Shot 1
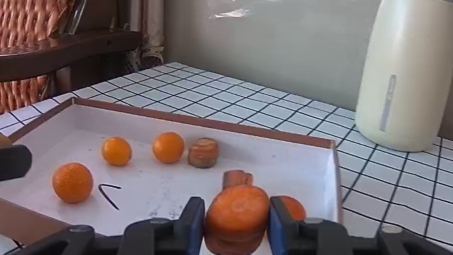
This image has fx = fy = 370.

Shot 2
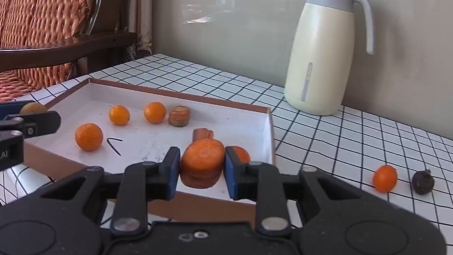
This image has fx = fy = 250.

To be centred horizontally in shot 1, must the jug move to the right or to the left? Left.
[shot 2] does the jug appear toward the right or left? Right.
